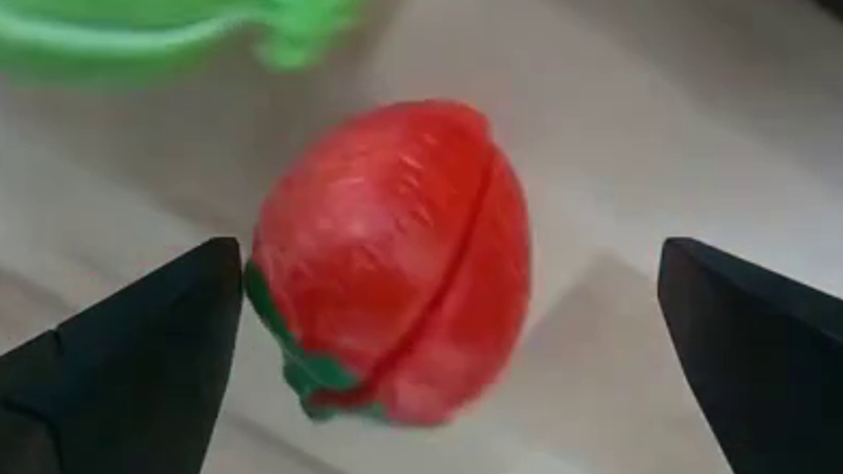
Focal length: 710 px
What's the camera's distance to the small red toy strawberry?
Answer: 91 millimetres.
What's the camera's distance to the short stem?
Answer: 103 millimetres.
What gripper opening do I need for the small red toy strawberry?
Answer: 41 millimetres.
